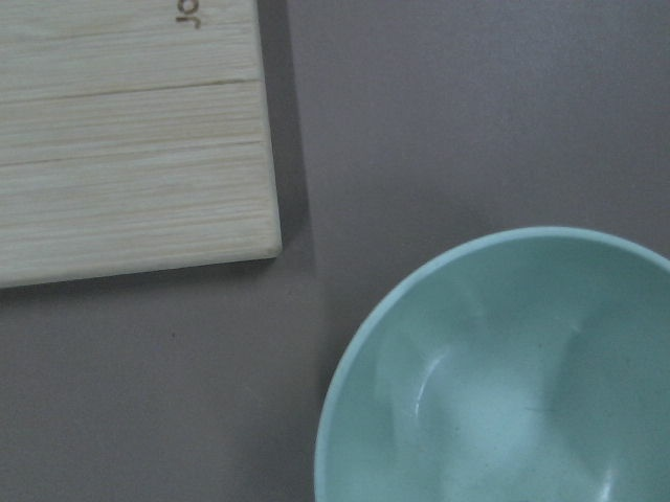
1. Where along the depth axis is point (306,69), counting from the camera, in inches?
7.6 in
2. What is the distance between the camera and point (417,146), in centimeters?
19.4 cm
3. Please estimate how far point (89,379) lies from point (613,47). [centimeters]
24.8 cm
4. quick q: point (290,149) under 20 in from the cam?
Yes
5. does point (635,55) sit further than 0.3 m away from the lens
No
